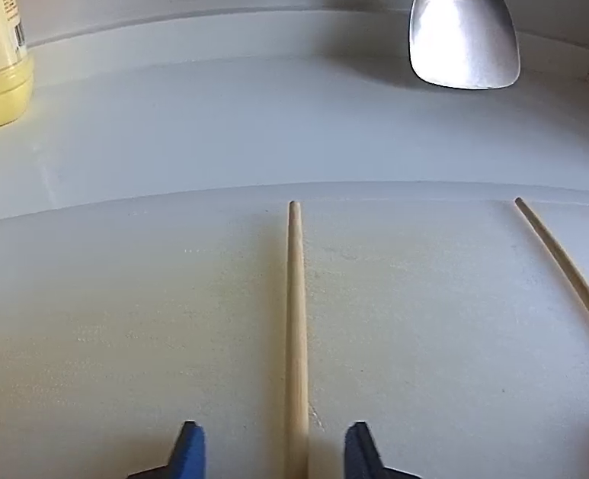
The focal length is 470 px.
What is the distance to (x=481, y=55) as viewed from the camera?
1.040 ft

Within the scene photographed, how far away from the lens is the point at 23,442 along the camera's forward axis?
0.12 metres

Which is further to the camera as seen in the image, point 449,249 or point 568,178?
point 568,178

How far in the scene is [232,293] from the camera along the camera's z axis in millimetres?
164

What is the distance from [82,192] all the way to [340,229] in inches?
5.26

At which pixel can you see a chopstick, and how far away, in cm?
(296,344), 14.7 cm

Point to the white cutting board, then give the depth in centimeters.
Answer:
(121, 307), 15.8 centimeters

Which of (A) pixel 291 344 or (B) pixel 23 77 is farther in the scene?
(B) pixel 23 77

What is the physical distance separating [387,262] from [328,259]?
0.02 m

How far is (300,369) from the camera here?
0.14 meters

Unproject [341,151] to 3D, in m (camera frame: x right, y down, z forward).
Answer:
(0.026, -0.049, 0.256)

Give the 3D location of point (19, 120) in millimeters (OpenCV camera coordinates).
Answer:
(-199, -96, 295)

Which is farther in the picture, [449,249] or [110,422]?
[449,249]

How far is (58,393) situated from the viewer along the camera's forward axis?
0.13m

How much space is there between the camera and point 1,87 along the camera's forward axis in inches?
10.65

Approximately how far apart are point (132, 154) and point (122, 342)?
13.8 cm

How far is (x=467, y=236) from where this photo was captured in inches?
7.63

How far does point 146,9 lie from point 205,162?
0.621 ft

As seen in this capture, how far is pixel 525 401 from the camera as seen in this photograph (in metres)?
0.14
